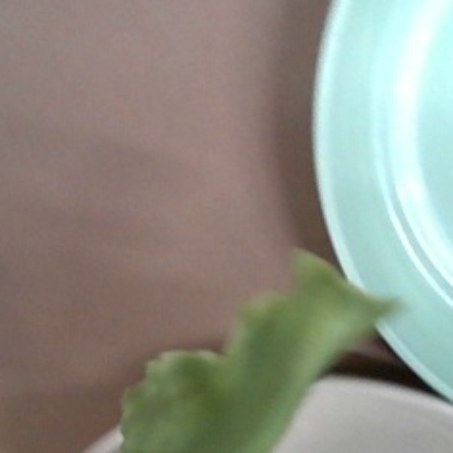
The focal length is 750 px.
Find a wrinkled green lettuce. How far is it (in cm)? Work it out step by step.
Pixel: (206, 415)
Edges: (170, 351), (269, 451)
Size in pixels = √((269 - 170)² + (451 - 351)²) = 141 px
True size ≈ 2.6 cm
Depth = focal length × true size / size in pixels = 750 × 2.6 / 141 = 13.8 cm
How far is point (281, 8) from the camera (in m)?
0.204
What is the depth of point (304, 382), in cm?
12.9
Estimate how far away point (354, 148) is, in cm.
19.5
